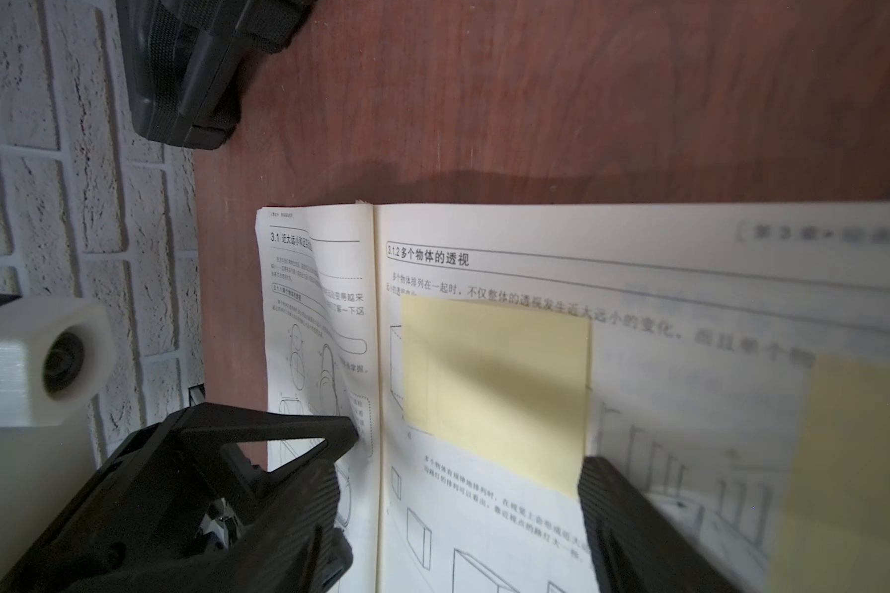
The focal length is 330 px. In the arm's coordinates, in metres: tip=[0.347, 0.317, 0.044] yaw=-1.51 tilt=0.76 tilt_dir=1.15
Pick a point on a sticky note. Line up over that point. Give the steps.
Sticky note: pixel (495, 362)
Spot straight below the gripper: (517, 436)
Gap right in the picture: about -0.010 m
Gap up in the picture: about 0.024 m
Picture right, in the arm's axes = (cos(yaw), sin(yaw)) = (cos(-1.51), sin(-1.51)) = (0.061, -0.998)
Picture up, in the arm's axes = (-sin(yaw), cos(yaw)) = (0.998, 0.061)
Move = gap right * picture right + gap up * picture up = -0.010 * (0.061, -0.998) + 0.024 * (0.998, 0.061) = (0.023, 0.011) m
New position = tip + move = (0.347, 0.317) + (0.023, 0.011) = (0.370, 0.328) m
Distance to move = sqrt(0.023^2 + 0.011^2) = 0.025 m
Lined up before the move (within 0.02 m)? 0.025 >= 0.02, so no
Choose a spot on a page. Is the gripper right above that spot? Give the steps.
Page: pixel (717, 296)
Spot straight below the gripper: (517, 436)
Gap right in the picture: about 0.051 m
Gap up in the picture: about 0.052 m
Picture right, in the arm's axes = (cos(yaw), sin(yaw)) = (cos(-1.51), sin(-1.51)) = (0.061, -0.998)
Picture up, in the arm's axes = (-sin(yaw), cos(yaw)) = (0.998, 0.061)
Move = gap right * picture right + gap up * picture up = 0.051 * (0.061, -0.998) + 0.052 * (0.998, 0.061) = (0.055, -0.048) m
New position = tip + move = (0.347, 0.317) + (0.055, -0.048) = (0.402, 0.269) m
Distance to move = sqrt(0.055^2 + (-0.048)^2) = 0.073 m
Lined up (within 0.02 m)? 0.073 >= 0.02, so no
